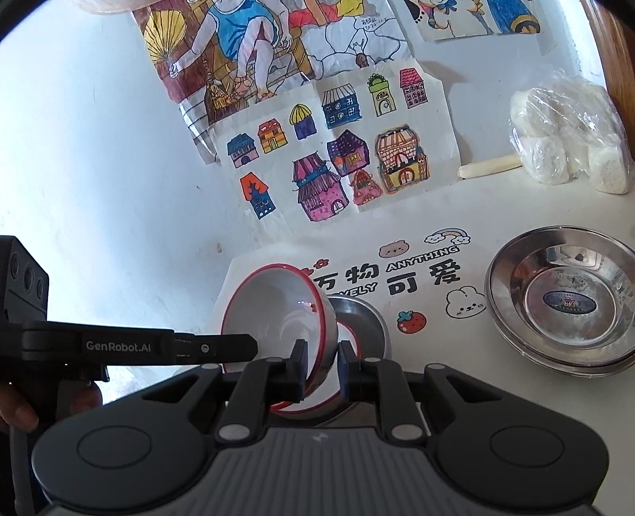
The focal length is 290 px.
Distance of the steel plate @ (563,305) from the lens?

Approx. 178mm.

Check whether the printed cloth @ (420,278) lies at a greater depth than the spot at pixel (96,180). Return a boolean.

False

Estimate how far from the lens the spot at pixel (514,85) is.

Approx. 332mm.

